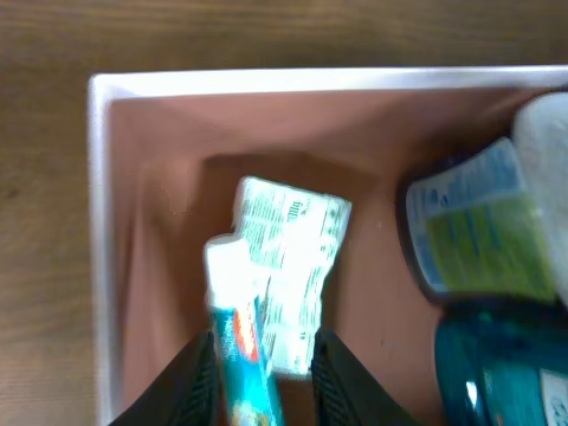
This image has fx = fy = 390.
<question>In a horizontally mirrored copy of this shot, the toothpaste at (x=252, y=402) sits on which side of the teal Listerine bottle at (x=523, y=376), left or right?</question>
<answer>right</answer>
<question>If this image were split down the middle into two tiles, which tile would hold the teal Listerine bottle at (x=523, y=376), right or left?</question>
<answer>right</answer>
